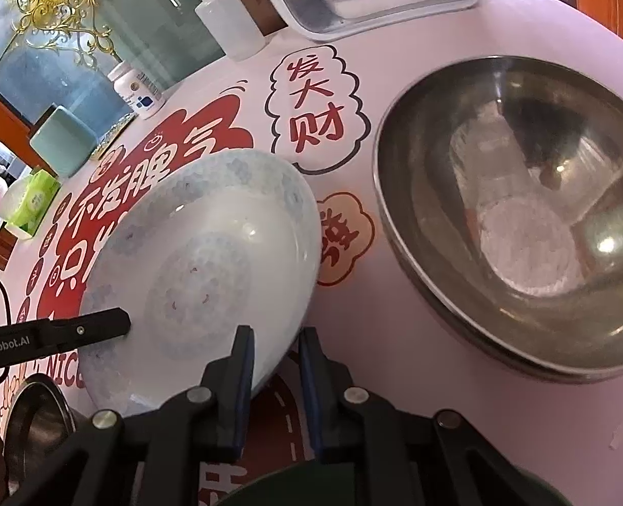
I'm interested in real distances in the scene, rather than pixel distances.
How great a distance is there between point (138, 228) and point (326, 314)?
0.144 metres

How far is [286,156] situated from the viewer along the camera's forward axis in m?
0.215

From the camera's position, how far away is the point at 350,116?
21.2 cm

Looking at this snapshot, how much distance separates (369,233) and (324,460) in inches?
4.53

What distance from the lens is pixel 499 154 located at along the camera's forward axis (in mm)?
95

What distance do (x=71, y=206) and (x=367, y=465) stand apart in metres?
0.515

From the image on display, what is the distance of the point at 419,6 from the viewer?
25.4 centimetres

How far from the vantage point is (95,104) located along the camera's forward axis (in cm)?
46.9

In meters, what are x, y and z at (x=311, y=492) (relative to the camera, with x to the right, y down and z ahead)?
(0.003, 0.087, 0.089)

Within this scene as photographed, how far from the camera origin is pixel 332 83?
0.807 ft

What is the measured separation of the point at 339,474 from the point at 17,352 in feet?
0.468

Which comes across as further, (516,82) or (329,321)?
(329,321)

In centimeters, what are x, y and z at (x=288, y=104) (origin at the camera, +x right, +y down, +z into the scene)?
(-1.8, -13.3, 25.4)

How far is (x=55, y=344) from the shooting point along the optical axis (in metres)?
0.111

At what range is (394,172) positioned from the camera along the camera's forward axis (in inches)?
3.50

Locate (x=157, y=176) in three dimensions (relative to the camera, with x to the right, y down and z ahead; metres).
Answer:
(-0.156, -0.079, 0.282)

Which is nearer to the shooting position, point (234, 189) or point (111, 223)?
point (234, 189)

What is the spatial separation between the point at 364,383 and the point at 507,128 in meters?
0.117

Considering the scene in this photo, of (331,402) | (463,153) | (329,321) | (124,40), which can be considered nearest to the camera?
(331,402)

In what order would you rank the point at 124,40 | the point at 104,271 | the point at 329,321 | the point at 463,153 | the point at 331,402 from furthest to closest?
the point at 124,40
the point at 104,271
the point at 329,321
the point at 463,153
the point at 331,402

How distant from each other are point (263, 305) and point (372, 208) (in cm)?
7.7

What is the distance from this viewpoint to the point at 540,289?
0.354 feet

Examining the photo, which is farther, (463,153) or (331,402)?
(463,153)
